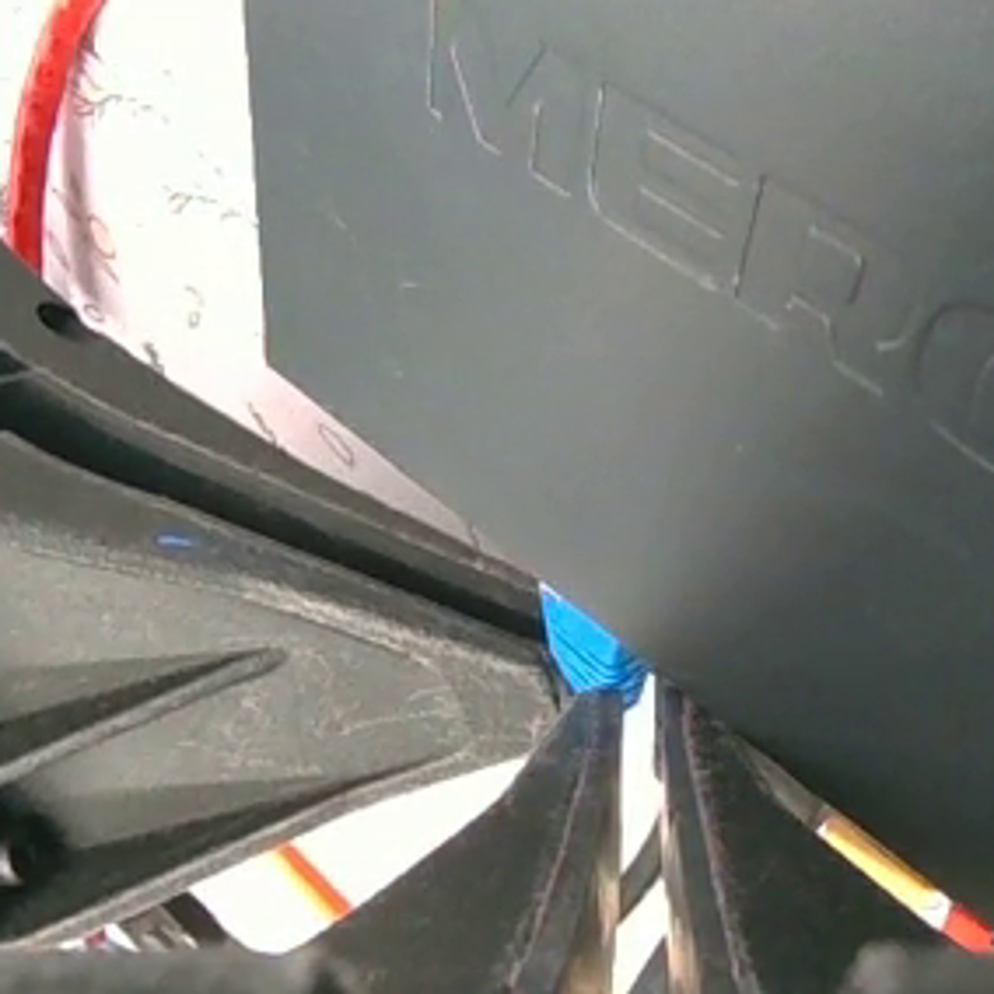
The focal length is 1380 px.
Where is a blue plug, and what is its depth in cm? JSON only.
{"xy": [593, 649], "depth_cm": 14.8}
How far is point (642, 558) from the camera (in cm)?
12.7
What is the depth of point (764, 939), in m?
0.082
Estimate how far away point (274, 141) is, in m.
0.130
